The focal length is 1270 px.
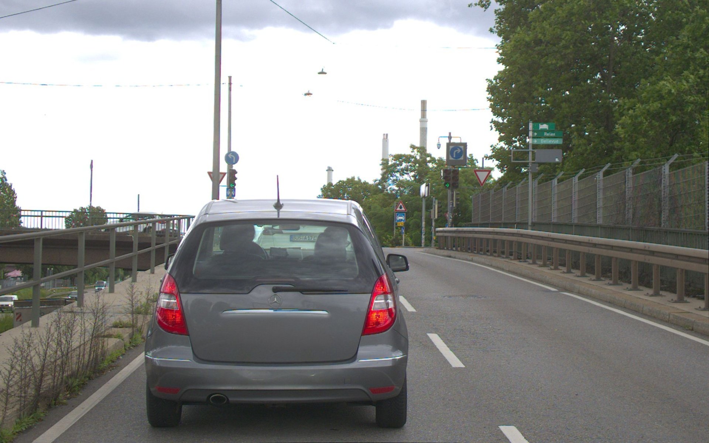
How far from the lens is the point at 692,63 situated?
3291 cm

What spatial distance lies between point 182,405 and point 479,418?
7.60 ft

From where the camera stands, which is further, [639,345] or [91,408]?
[639,345]

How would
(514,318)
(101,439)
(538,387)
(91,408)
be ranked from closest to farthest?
(101,439) → (91,408) → (538,387) → (514,318)

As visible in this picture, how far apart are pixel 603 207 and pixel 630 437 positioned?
65.6 ft

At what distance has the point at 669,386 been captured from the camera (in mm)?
10914

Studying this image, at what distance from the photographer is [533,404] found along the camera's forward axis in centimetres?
981

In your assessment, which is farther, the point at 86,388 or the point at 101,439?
the point at 86,388

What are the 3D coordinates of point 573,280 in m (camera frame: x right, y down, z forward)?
(4.24, 1.20, 24.25)

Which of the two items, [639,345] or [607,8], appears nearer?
[639,345]

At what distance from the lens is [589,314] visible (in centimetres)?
1775

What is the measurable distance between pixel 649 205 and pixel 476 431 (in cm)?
1619

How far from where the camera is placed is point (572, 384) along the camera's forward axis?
10937mm

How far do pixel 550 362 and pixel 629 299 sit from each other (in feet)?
24.2

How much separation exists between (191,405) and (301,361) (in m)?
0.74

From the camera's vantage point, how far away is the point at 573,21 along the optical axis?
36349 mm

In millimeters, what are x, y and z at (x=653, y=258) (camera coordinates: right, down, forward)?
(4766, 647, 20047)

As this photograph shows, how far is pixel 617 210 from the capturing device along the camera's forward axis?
1053 inches

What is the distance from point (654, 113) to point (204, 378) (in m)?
25.4

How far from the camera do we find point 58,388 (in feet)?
29.1

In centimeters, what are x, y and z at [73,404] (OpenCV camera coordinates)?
(-207, 139, 940)

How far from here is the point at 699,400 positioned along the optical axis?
10.2 m

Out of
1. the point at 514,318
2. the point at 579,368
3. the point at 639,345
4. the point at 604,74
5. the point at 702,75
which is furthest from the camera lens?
the point at 604,74
